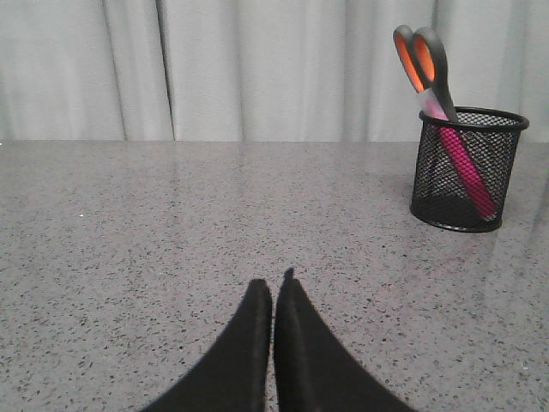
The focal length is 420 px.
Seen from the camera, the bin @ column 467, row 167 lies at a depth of 36 cm.
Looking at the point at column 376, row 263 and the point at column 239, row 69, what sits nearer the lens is the point at column 376, row 263.
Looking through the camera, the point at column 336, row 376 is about 7 cm away.
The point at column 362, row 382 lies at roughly 7 cm from the camera.
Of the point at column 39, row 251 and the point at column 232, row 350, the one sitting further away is the point at column 39, row 251.
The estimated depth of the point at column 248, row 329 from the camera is 8 cm.
